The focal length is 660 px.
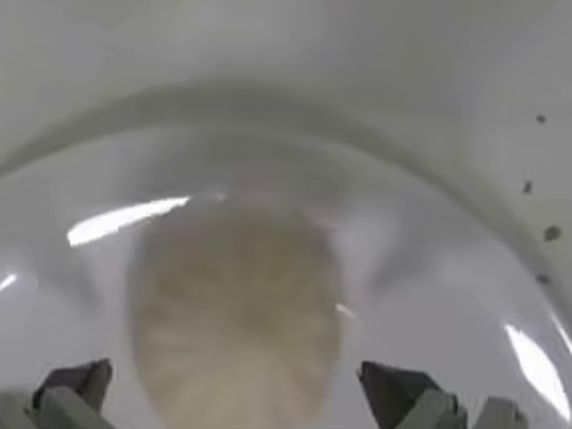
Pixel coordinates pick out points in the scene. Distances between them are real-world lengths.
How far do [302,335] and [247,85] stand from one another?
0.349 feet

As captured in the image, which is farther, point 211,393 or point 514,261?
point 514,261

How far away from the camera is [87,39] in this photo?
26.5cm

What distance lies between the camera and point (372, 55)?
29.0 cm

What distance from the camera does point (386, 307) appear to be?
0.275m

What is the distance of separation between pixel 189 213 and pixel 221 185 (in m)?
0.017

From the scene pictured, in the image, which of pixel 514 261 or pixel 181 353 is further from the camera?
pixel 514 261

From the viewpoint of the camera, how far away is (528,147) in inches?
11.90

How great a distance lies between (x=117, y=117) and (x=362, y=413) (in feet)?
0.518

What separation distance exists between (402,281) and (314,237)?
41mm

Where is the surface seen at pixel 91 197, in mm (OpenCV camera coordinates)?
(-74, -6, 242)

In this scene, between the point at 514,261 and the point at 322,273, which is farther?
the point at 514,261

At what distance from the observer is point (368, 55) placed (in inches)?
11.40

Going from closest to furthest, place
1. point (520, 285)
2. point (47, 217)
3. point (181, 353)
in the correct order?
1. point (47, 217)
2. point (181, 353)
3. point (520, 285)

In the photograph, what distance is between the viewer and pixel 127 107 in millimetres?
267

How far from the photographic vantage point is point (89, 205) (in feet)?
0.797

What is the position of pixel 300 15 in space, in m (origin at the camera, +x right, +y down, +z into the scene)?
(0.005, -0.085, 0.284)

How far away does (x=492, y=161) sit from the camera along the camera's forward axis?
0.298 meters

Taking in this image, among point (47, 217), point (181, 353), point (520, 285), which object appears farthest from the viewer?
point (520, 285)

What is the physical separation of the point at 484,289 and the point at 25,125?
7.79 inches

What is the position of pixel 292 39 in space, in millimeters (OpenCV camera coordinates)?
(2, -75, 283)

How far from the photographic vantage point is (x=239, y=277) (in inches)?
10.31

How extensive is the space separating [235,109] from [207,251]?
0.062 meters
